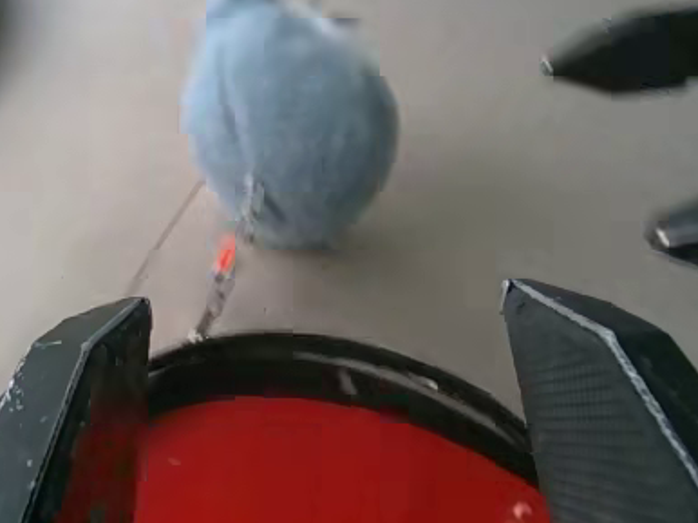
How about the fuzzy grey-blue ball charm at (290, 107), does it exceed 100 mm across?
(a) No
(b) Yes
(a) No
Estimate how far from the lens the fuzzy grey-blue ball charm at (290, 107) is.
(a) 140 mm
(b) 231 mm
(b) 231 mm
